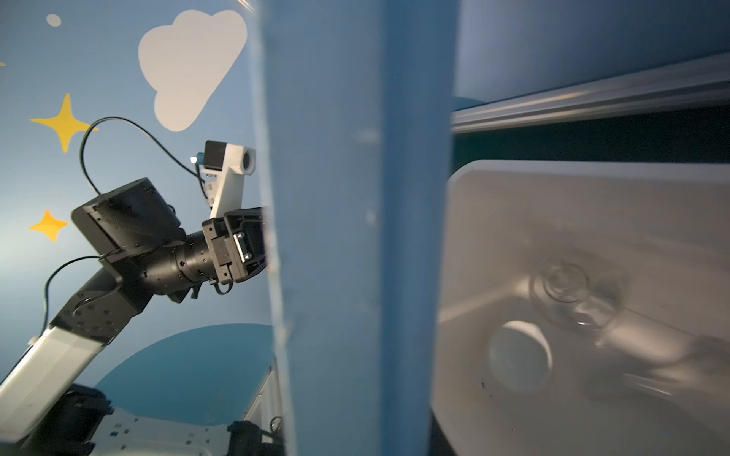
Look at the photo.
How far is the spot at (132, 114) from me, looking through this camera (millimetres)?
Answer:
572 mm
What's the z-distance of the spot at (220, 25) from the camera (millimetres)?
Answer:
605 mm
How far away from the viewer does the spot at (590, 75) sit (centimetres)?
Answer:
32.8 cm
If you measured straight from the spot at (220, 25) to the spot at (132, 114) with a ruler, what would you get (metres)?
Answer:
0.277 m
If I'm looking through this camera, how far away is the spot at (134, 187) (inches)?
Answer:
10.4 in
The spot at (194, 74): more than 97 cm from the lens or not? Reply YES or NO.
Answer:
NO
